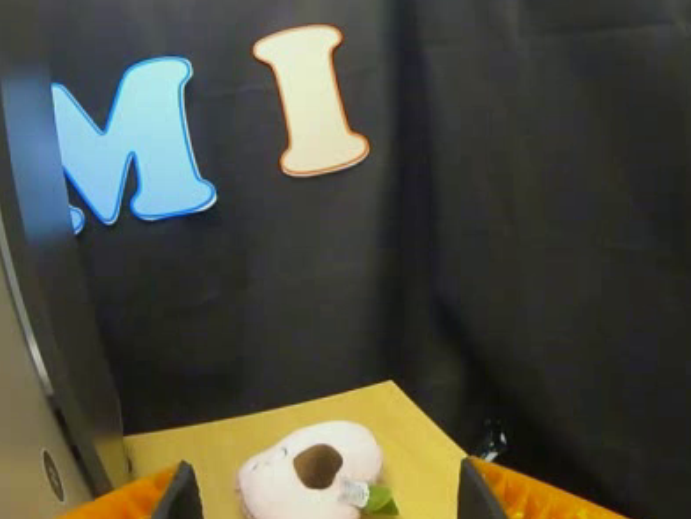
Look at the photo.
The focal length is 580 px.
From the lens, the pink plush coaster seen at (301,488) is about 538 mm away.
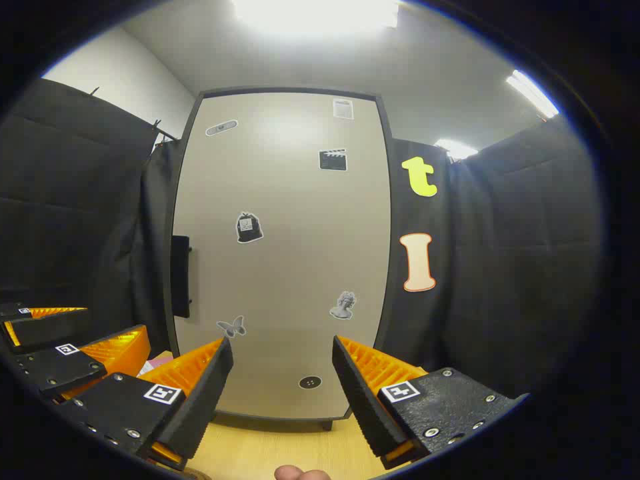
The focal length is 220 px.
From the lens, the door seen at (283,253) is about 313 mm away.
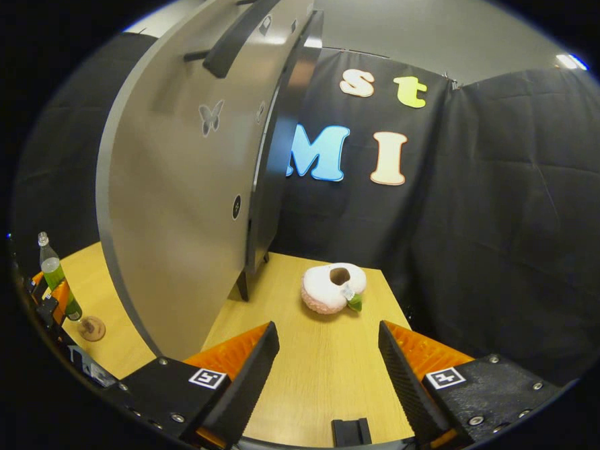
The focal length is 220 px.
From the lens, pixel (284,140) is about 524 mm away.
